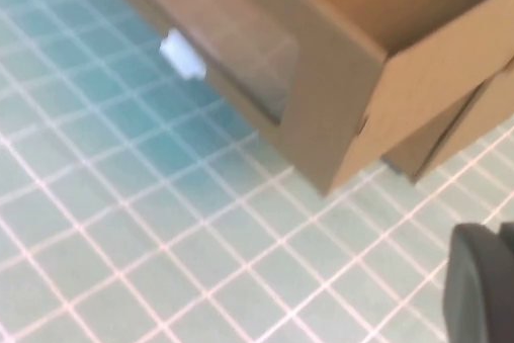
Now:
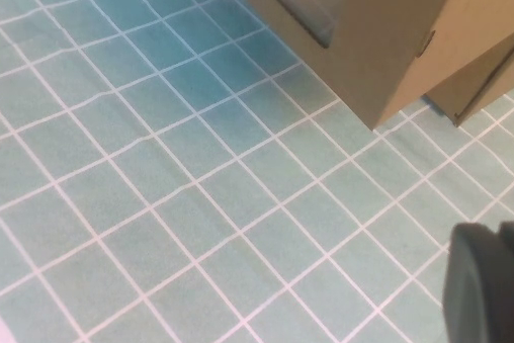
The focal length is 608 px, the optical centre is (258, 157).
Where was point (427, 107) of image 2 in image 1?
[385, 167]
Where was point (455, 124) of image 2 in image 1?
[412, 183]
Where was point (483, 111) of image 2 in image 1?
[438, 169]
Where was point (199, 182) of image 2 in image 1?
[168, 247]
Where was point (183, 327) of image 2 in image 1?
out of view
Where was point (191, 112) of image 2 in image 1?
[159, 180]
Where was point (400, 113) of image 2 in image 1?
[358, 175]
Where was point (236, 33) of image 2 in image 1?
[200, 103]
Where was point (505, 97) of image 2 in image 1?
[460, 154]
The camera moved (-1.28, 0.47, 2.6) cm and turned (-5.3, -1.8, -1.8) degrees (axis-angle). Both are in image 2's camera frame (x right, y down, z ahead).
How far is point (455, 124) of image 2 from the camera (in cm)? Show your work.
In image 1: (412, 183)
Lens distortion: small
Without the rotation = (412, 183) rotated by (5.3, 1.8, 1.8) degrees = (432, 132)
Parallax in x = 432 - 455 = -23 px
Pixels from centre = 432 - 258 = 174 px
Depth = (focal length * move right - pixels from centre * move ahead) / parallax = (608 * (-1.28) - 174 * 2.6) / (-23) = (-778.24 - 452.4) / (-23) = -1230.64 / (-23) = 53.5 cm
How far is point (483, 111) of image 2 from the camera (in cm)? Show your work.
In image 1: (438, 169)
Lens distortion: small
Without the rotation = (438, 169) rotated by (5.3, 1.8, 1.8) degrees = (460, 119)
Parallax in x = 460 - 483 = -23 px
Pixels from centre = 460 - 258 = 202 px
Depth = (focal length * move right - pixels from centre * move ahead) / parallax = (608 * (-1.28) - 202 * 2.6) / (-23) = (-778.24 - 525.2) / (-23) = -1303.44 / (-23) = 56.7 cm
